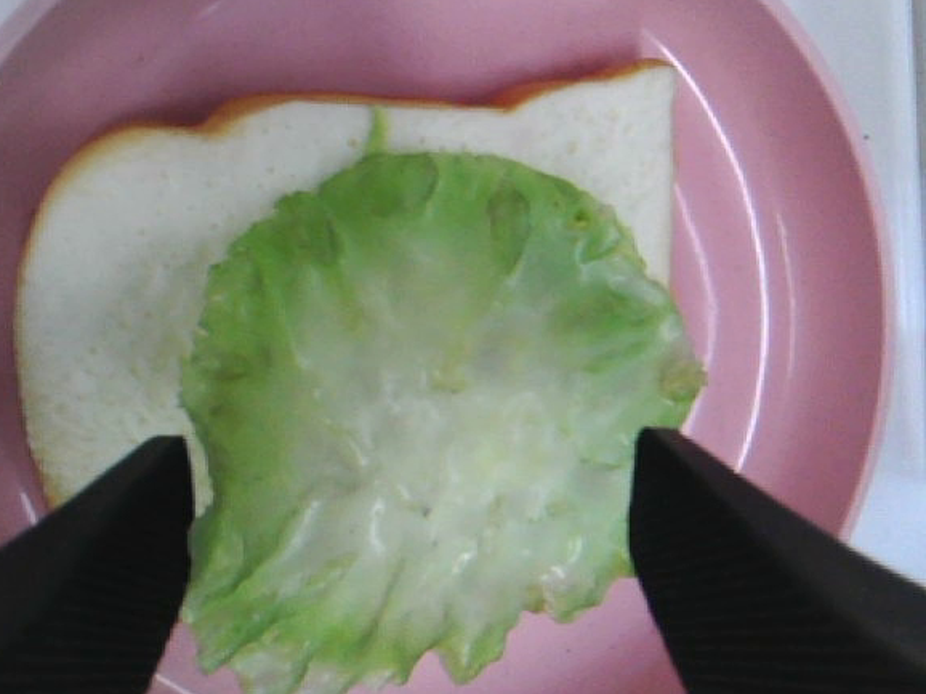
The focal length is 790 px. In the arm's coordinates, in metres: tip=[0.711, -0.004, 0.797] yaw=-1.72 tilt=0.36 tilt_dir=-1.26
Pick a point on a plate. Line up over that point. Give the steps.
Plate: at (162, 26)
Where the gripper would land: (354, 414)
Offset right in the image ≈ -0.031 m
Offset up in the image ≈ 0.071 m
Image right, in the arm's axes = (cos(yaw), sin(yaw)) = (cos(-1.72), sin(-1.72)) = (-0.149, -0.989)
Image up, in the arm's axes = (-sin(yaw), cos(yaw)) = (0.989, -0.149)
Move = offset right × image right + offset up × image up = -0.031 × (-0.149, -0.989) + 0.071 × (0.989, -0.149) = (0.075, 0.020) m
Goal = tip + move = (0.711, -0.004) + (0.075, 0.020) = (0.786, 0.016) m
Length of the move = √(0.075² + 0.020²) = 0.078 m
Lined up already (within 0.02 m)? 0.078 ≥ 0.02, so no
